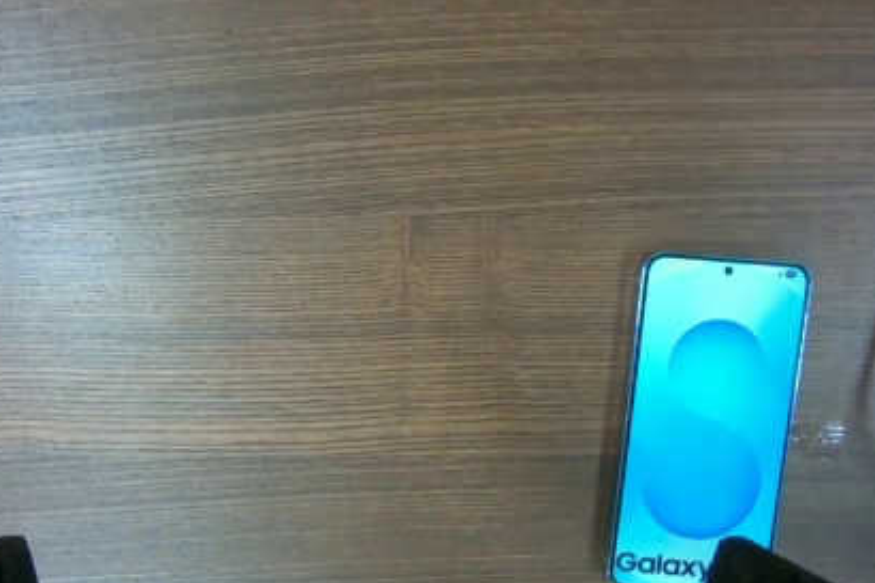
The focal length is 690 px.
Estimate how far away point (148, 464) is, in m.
0.299
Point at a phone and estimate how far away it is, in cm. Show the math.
Location: (722, 323)
Edges: (626, 416), (787, 435)
Size in the image = √((787 − 626)² + (435 − 416)²) = 162 px
Physical size ≈ 6.9 cm
Depth = focal length × physical size ÷ size in the image = 690 × 6.9 ÷ 162 = 29.4 cm
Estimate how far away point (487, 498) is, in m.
0.302
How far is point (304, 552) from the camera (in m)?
0.304
